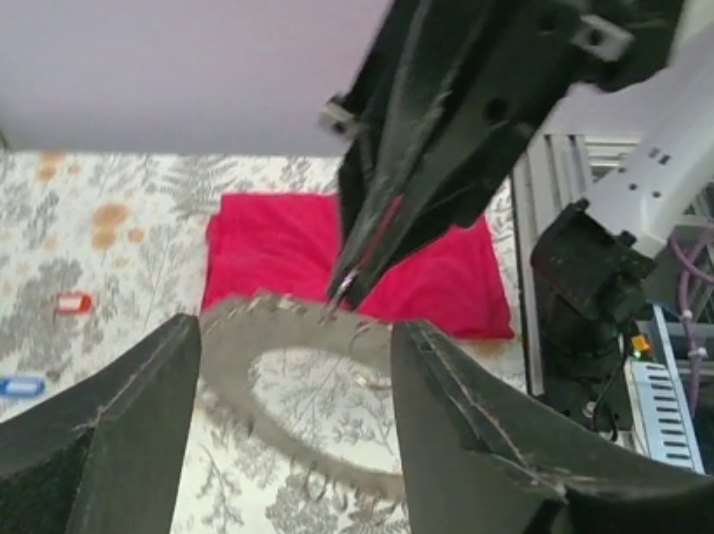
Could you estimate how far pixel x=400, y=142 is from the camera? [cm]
22.4cm
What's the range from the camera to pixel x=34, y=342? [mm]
683mm
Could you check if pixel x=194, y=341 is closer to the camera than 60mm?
no
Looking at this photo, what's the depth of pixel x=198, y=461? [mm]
590mm
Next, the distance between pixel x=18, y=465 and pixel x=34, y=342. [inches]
27.1in
